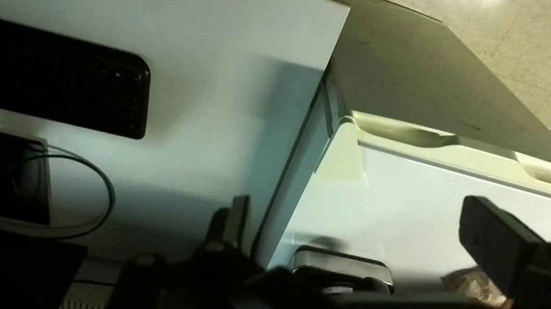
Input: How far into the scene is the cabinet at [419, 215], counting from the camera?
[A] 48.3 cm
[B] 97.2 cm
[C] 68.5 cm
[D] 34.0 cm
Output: [C] 68.5 cm
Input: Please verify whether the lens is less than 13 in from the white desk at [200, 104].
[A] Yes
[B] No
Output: [B] No
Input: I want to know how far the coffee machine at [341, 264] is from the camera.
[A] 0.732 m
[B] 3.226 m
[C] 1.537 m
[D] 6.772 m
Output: [A] 0.732 m
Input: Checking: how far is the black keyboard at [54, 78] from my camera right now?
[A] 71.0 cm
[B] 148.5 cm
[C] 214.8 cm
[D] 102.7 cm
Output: [A] 71.0 cm
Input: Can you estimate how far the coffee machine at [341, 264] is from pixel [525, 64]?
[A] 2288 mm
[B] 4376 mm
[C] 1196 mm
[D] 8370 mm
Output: [C] 1196 mm
